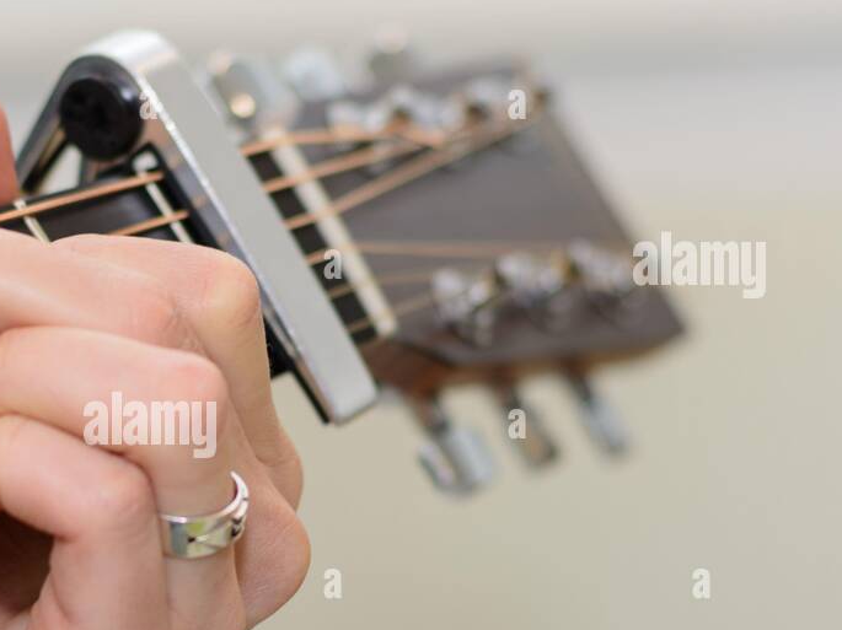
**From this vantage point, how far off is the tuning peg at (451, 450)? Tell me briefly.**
Estimated at 44 cm.

